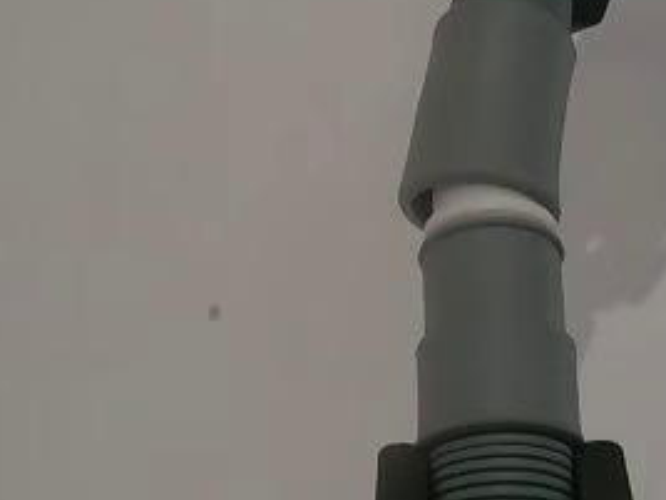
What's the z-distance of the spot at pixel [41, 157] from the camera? Around 16.1 inches
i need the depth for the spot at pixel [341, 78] Around 14.2 inches
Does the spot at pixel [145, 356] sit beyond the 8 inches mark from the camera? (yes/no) Yes
